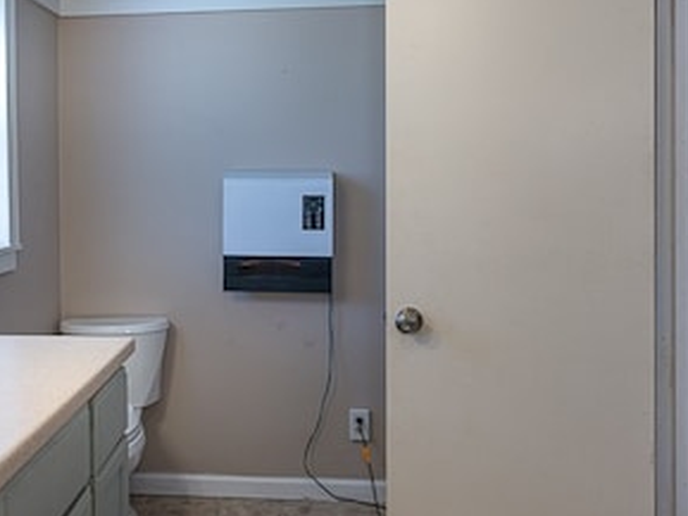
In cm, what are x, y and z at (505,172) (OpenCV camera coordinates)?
(38, -22, 164)

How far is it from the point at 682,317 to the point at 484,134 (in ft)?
2.05

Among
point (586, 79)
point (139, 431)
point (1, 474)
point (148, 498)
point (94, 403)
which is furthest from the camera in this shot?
point (148, 498)

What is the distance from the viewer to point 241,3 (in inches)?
96.3

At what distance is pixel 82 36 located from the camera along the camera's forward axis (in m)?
2.43

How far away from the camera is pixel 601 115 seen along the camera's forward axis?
1.59 m

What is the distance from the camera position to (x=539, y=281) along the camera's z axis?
166 centimetres

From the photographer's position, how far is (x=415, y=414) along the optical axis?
1.77 meters

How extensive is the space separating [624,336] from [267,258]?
4.20 ft

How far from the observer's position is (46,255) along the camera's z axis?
94.0 inches

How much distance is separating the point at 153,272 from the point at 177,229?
21 cm

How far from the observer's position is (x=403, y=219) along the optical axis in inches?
67.3

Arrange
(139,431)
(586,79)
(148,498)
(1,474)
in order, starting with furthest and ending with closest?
(148,498), (139,431), (586,79), (1,474)

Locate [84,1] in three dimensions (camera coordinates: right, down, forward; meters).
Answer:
(-1.10, -1.09, 2.39)

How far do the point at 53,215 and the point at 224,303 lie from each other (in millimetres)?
815

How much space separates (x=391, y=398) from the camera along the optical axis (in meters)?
1.77

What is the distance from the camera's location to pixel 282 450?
2.68 meters

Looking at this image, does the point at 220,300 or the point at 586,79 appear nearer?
the point at 586,79

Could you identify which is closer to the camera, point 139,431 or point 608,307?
point 608,307

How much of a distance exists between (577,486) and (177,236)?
1.63 m

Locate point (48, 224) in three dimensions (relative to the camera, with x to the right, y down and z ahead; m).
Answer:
(-1.23, -0.14, 2.40)

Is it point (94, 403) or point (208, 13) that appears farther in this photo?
point (208, 13)

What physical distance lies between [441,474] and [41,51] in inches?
81.2
